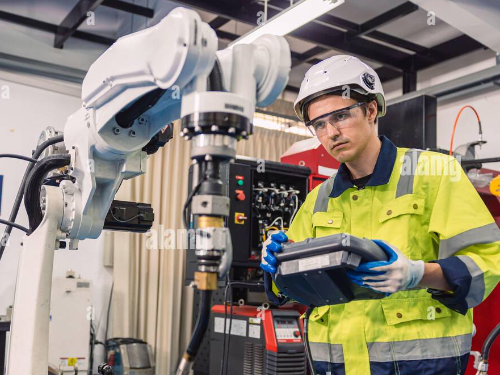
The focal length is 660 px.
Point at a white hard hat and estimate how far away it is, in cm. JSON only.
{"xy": [336, 81], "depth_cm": 216.5}
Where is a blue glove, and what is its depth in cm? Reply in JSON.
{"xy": [388, 272], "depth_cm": 184.0}
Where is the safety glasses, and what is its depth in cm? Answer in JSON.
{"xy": [333, 120], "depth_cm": 223.1}
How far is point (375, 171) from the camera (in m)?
2.222
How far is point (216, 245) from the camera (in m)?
1.408
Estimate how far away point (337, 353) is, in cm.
220.5
